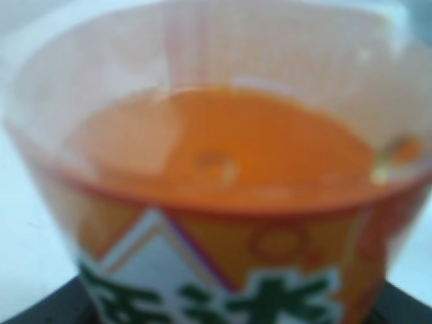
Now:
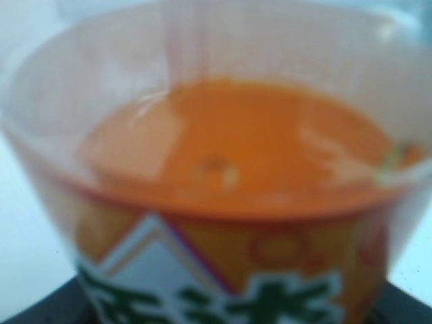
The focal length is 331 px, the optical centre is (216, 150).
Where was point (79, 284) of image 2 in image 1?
on the gripper
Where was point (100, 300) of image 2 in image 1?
on the gripper
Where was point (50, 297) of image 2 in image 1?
on the gripper
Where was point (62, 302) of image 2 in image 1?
on the gripper
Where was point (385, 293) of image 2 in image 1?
on the gripper
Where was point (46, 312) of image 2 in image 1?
on the gripper
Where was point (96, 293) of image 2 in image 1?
on the gripper
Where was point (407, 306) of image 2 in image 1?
on the gripper
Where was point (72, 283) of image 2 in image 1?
on the gripper
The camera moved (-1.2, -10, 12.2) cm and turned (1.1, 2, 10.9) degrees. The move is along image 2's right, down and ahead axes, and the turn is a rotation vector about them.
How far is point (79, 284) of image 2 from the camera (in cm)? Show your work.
Same point in image 1: it moves with the camera, so can't triangulate
Depth ≈ 8.2 cm
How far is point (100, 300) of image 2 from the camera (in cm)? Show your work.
Same point in image 1: it moves with the camera, so can't triangulate
Depth ≈ 7.7 cm
